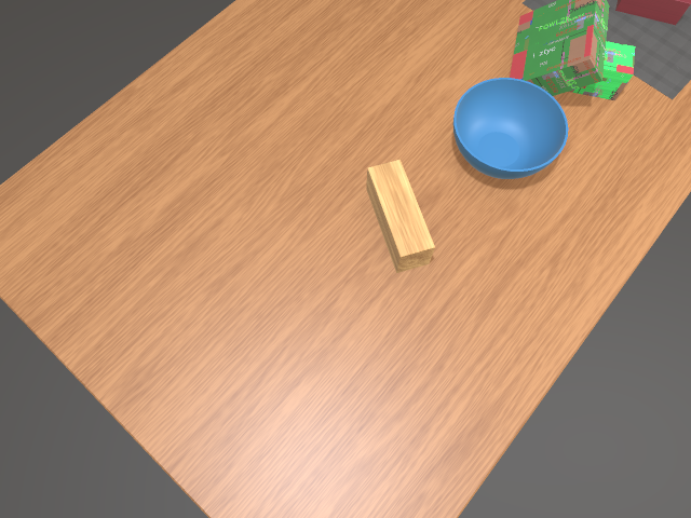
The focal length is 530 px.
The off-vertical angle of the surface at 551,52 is 48°.
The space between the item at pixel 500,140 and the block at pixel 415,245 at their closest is 3.1 in.
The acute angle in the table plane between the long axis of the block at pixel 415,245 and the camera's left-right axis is 73°.
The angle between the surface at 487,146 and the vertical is 90°.
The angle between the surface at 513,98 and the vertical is 24°.
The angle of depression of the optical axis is 68°.
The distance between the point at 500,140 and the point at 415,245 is 9.0 in.
